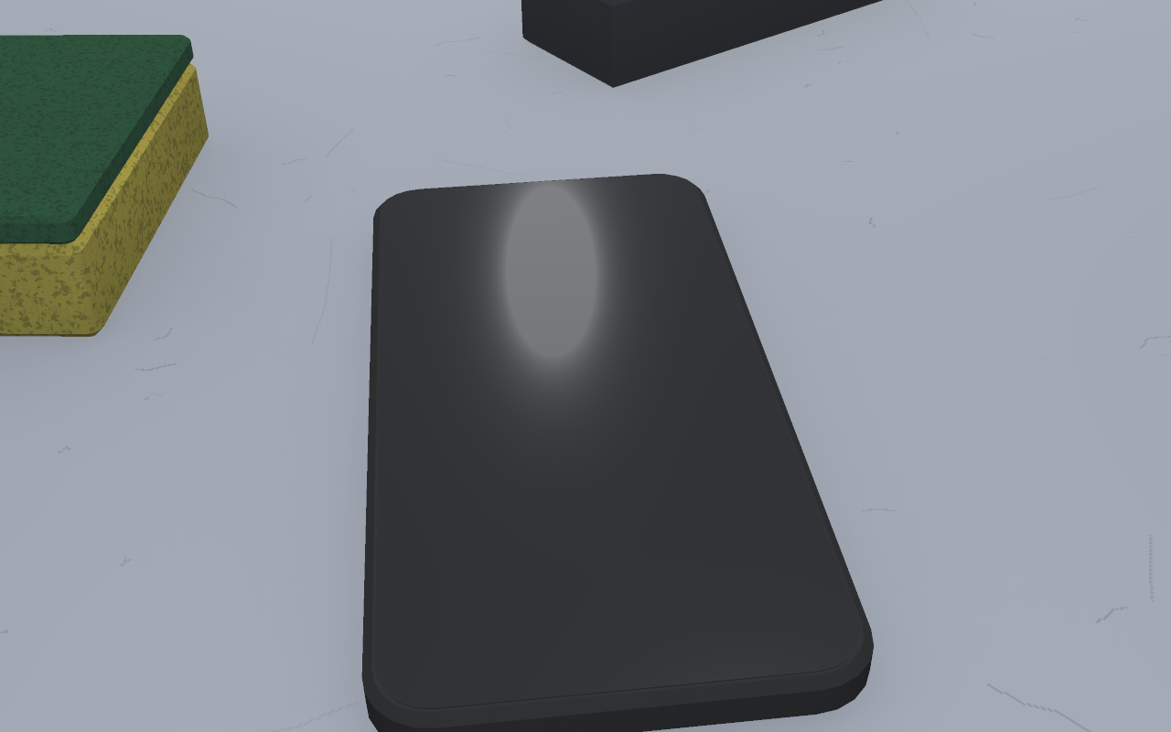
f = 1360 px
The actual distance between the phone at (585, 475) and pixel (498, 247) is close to 0.075m.
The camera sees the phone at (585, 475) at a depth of 0.224m.
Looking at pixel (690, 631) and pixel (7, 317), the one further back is pixel (7, 317).
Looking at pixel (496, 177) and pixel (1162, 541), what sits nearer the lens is pixel (1162, 541).
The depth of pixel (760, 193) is 0.318m.
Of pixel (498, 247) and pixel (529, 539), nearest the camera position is pixel (529, 539).
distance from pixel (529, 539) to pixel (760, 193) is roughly 0.135m
